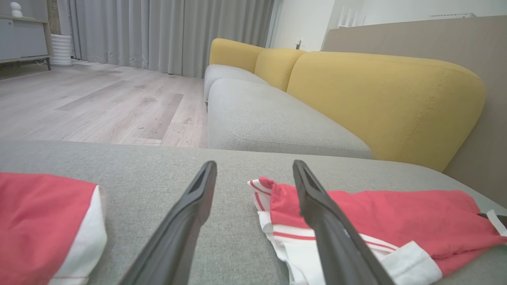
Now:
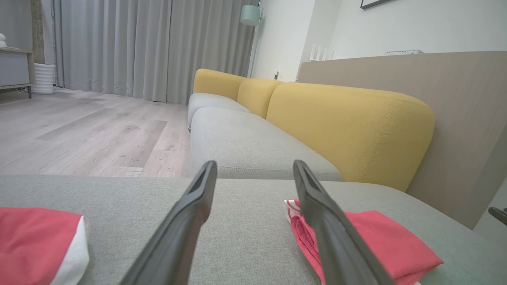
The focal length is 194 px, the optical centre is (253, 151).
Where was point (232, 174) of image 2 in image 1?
[257, 148]
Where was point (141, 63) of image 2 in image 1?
[156, 33]
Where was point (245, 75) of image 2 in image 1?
[264, 44]
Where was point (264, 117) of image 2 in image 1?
[285, 90]
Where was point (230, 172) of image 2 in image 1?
[254, 145]
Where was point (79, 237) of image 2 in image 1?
[94, 211]
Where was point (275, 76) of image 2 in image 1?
[297, 46]
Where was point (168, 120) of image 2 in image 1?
[184, 94]
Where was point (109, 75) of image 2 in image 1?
[125, 47]
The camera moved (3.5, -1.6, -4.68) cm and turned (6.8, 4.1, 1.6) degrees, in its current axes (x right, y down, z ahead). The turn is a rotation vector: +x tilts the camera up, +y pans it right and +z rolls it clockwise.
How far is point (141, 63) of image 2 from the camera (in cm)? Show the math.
Same point in image 1: (156, 33)
Lens distortion: small
With the camera's turn undone = (156, 33) rotated by (-6.8, -4.1, -1.6) degrees = (142, 62)
Disparity in x = 142 − 141 = 1 px, too small to triangulate
Depth by eye ≈ 300.5 cm
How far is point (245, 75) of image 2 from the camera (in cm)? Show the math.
Same point in image 1: (264, 44)
Lens distortion: small
With the camera's turn undone = (264, 44) rotated by (-6.8, -4.1, -1.6) degrees = (247, 72)
Disparity in y = 72 − 75 = -3 px, too small to triangulate
Depth by eye ≈ 353.6 cm
